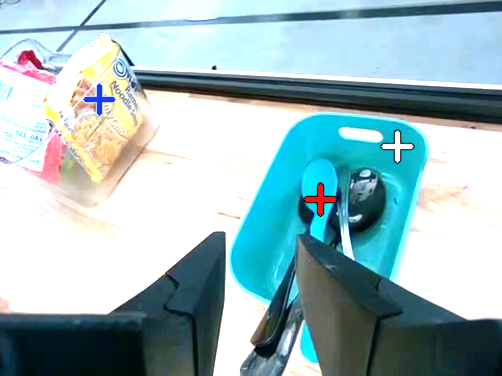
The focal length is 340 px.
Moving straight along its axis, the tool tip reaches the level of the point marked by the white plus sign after 15.8 centimetres.
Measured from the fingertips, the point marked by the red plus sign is 17.8 centimetres away.
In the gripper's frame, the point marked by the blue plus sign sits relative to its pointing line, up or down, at 2.1 centimetres up.
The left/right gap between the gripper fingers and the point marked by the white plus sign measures 11.7 centimetres right.
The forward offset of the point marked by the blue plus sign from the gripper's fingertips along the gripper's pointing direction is 26.2 centimetres.
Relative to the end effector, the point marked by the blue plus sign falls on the left.
